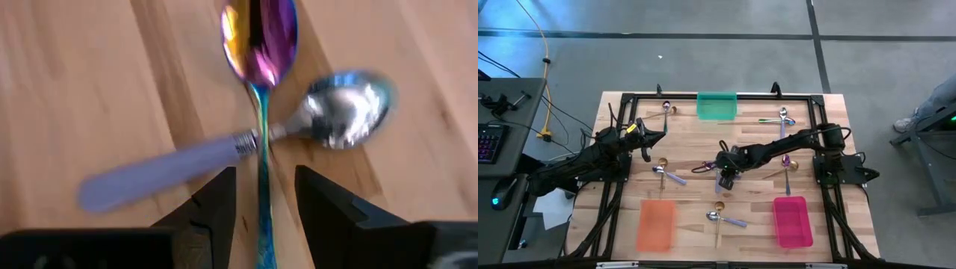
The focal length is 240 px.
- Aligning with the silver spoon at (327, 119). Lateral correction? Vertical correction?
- Right 2.8cm, up 2.4cm
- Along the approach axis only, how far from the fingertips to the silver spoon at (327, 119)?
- Roughly 0.9cm
